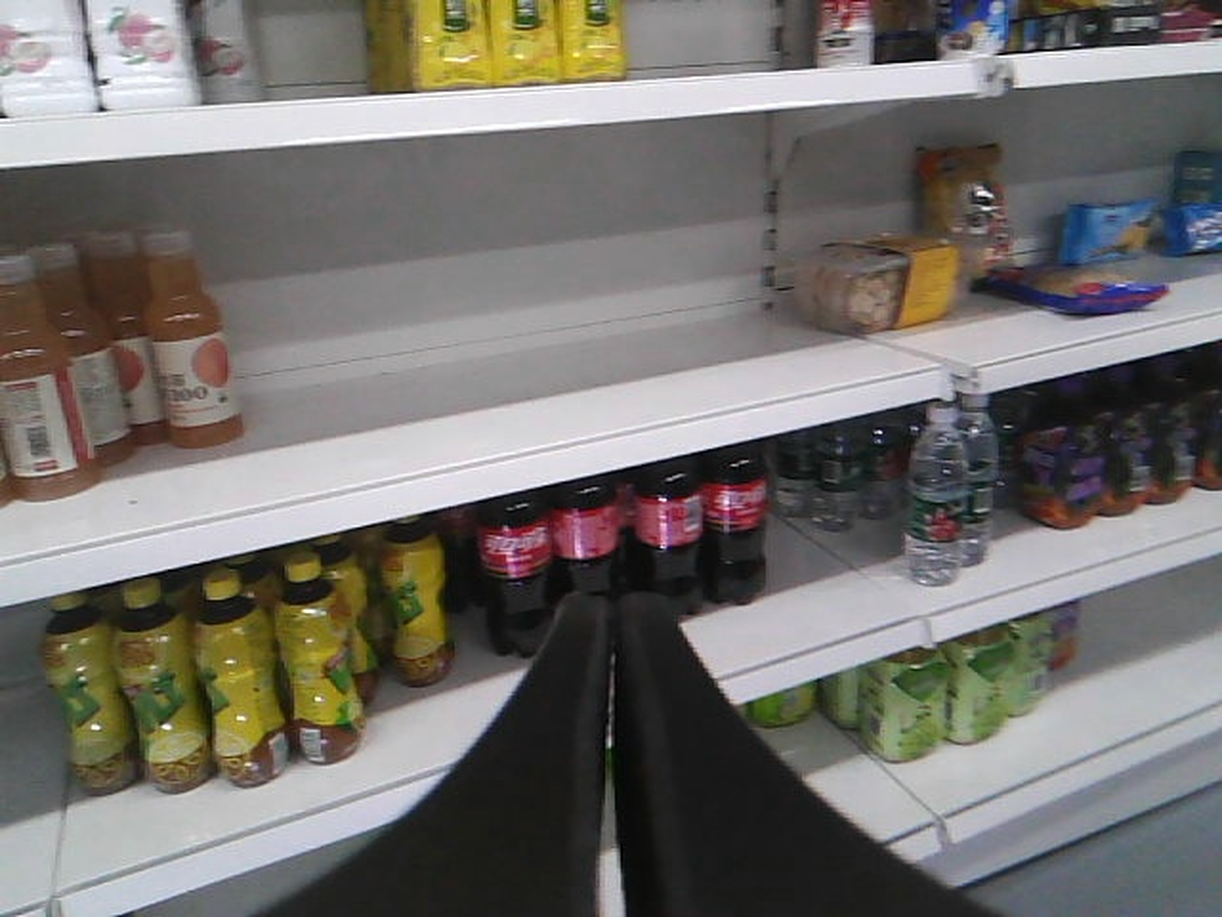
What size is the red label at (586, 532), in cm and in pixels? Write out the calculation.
Actual span ≈ 7.1 cm
Edge pixels: (552, 536), (616, 530)
Span in pixels = √((616 − 552)² + (536 − 530)²) = 64 px
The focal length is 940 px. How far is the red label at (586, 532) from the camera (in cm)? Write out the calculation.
Depth = focal length × actual span / span in pixels = 940 × 7.1 / 64 = 104.3 cm
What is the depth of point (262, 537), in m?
0.739
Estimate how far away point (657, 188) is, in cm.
115.4
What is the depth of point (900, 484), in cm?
131.9
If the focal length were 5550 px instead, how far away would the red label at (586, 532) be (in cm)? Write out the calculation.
Depth = focal length × actual span / span in pixels = 5550 × 7.1 / 64 = 615.7 cm
